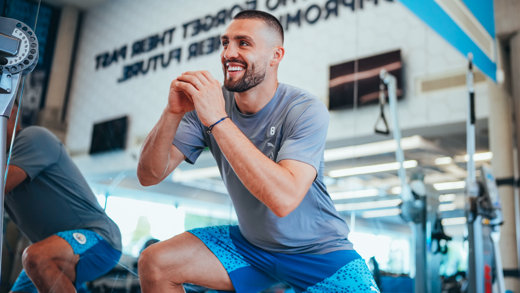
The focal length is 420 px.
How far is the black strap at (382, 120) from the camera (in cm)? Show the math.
Edges: (380, 105), (388, 134)
Physical span ≈ 23.4 cm
Span in the image = √((388 − 380)² + (134 − 105)²) = 30 px
Depth = focal length × physical span ÷ span in the image = 420 × 23.4 ÷ 30 = 327.6 cm
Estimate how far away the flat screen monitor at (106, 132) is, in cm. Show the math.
Edges: (91, 135), (126, 135)
Physical span ≈ 13.1 cm
Span in the image = 126 − 91 = 35 px
Depth = focal length × physical span ÷ span in the image = 420 × 13.1 ÷ 35 = 157.2 cm
